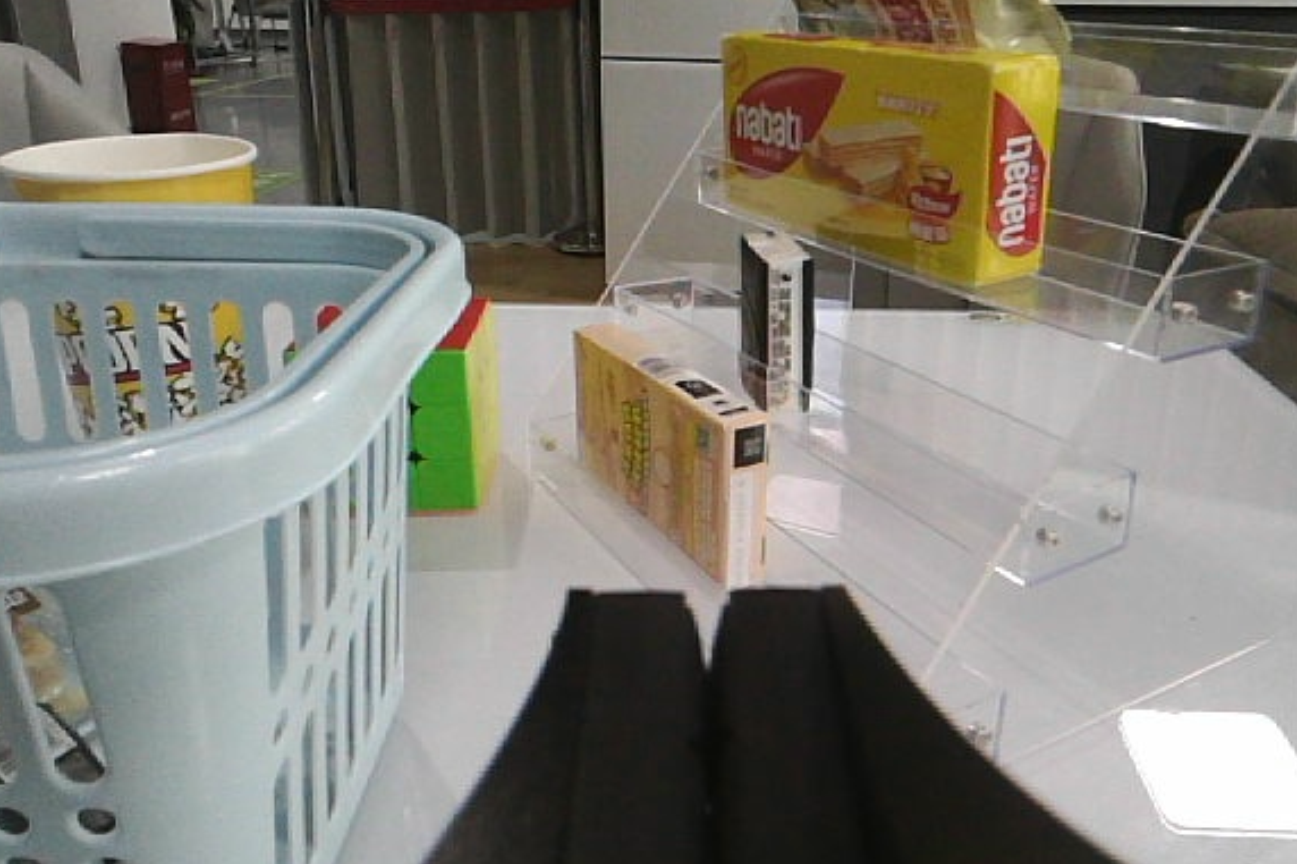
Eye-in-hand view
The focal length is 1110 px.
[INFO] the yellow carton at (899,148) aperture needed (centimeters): 9.0
